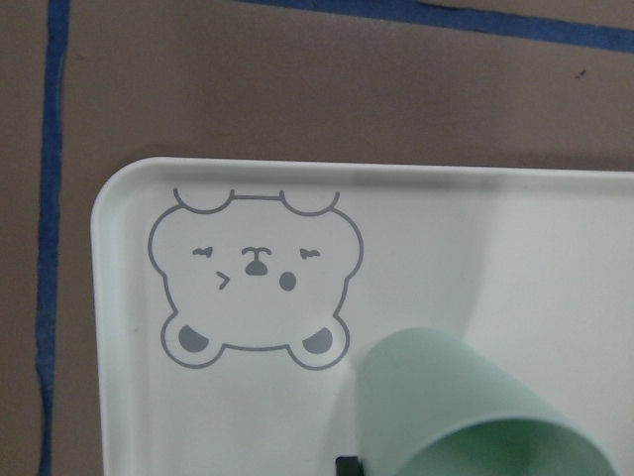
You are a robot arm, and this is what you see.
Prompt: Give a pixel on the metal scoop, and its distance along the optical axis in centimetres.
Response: This photo doesn't show any metal scoop.

